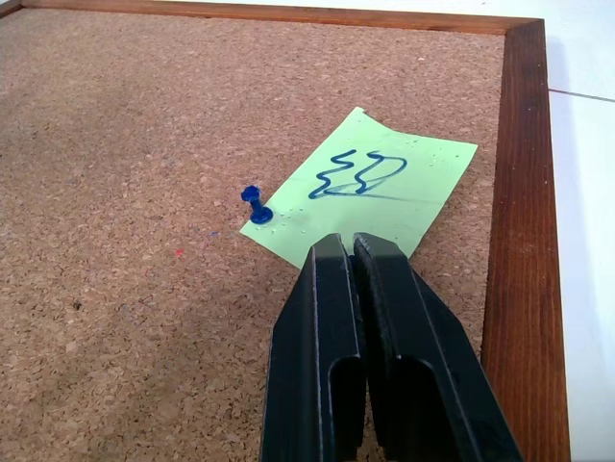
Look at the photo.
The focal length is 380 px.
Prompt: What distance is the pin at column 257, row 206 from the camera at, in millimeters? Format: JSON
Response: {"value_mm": 127}

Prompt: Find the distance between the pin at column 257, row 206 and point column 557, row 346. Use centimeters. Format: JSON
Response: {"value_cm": 9.7}

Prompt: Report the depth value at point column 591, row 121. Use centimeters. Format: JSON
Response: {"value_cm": 17.0}

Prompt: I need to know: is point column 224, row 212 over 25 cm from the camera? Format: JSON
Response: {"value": false}

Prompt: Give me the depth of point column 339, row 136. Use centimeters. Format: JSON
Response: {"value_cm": 16.0}

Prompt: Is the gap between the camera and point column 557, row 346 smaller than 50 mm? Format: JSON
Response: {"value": false}

